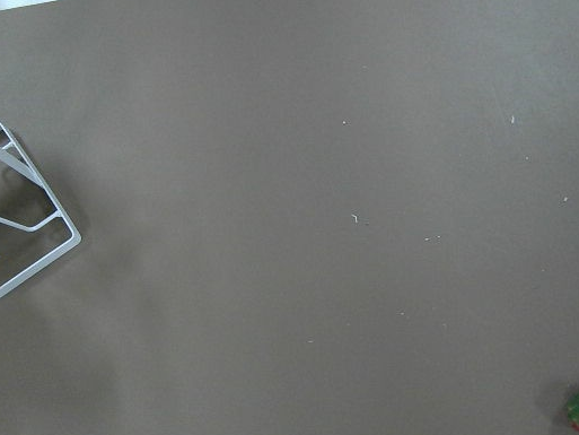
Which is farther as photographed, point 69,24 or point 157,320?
point 69,24

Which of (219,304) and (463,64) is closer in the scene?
(219,304)

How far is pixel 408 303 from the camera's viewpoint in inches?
16.23

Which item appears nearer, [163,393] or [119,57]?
[163,393]

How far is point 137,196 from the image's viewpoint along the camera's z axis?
44.2 cm

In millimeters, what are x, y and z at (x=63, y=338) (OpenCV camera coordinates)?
(-175, 94, 412)

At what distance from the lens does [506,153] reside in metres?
0.444

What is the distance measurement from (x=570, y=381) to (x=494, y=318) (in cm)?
7.0

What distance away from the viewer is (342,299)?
16.32 inches

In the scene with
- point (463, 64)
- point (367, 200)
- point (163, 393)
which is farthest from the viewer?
point (463, 64)

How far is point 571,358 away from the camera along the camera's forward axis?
1.307 feet

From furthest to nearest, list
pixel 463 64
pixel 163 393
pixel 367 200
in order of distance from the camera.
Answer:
pixel 463 64 → pixel 367 200 → pixel 163 393

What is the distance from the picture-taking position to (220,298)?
1.369 ft

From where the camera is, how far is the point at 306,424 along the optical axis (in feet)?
1.283

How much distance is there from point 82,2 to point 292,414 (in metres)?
0.414

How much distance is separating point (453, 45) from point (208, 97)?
22.7 cm

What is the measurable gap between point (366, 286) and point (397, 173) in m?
0.100

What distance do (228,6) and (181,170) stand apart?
6.60 inches

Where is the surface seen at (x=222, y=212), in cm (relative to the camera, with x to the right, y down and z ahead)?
(-5.5, -0.4, 43.6)

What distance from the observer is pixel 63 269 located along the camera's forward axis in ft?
1.400

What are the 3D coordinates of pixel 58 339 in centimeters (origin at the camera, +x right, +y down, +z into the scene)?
(-17.9, 9.4, 41.2)

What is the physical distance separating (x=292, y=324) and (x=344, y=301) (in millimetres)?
45

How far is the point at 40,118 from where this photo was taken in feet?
1.519
